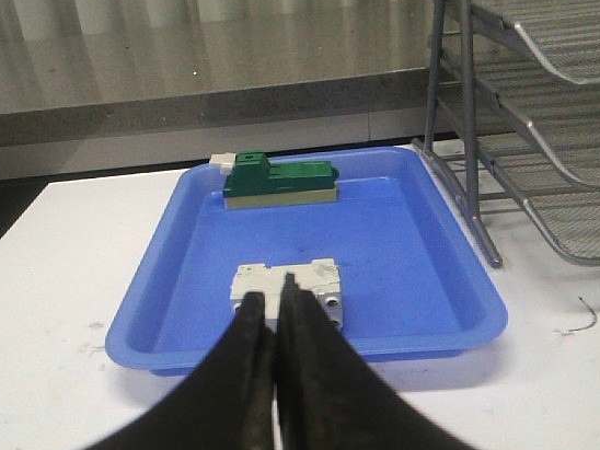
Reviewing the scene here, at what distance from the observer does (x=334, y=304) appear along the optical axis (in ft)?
1.211

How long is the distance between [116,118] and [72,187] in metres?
0.103

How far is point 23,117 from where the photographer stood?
642 mm

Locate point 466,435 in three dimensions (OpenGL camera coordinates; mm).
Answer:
(91, -115, -303)

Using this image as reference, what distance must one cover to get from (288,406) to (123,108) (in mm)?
612

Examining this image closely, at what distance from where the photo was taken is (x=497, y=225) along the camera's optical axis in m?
0.495

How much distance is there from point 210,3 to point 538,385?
103.3 cm

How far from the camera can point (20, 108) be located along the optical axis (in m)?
0.651

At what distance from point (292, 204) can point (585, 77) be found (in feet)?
0.954

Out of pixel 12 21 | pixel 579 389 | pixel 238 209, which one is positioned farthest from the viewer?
pixel 12 21

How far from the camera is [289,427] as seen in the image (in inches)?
3.68

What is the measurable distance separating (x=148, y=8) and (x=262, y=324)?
1171mm

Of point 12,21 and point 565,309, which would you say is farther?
point 12,21

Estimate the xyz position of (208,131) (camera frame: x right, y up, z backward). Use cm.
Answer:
(-11.5, 11.7, -66.7)

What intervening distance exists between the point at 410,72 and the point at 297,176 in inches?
8.21

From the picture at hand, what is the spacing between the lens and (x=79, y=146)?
2.188ft

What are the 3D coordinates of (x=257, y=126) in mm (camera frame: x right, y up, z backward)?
(-53, 123, -667)

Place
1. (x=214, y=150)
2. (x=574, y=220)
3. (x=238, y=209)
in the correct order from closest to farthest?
1. (x=574, y=220)
2. (x=238, y=209)
3. (x=214, y=150)

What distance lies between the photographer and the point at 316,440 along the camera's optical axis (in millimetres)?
70

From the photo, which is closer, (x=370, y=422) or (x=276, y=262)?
(x=370, y=422)

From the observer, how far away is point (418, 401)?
325 mm

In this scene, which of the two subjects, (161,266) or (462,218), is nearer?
(161,266)

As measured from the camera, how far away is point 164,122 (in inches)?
25.80
